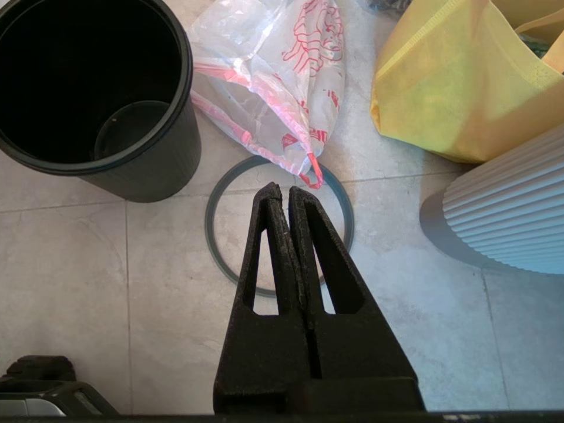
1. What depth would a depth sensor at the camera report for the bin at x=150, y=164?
approx. 0.464 meters
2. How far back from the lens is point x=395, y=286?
approx. 0.663 meters
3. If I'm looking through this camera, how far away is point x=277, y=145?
approx. 0.606 meters
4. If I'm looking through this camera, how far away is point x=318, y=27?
approx. 0.619 meters
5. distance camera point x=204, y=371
approx. 0.620 meters
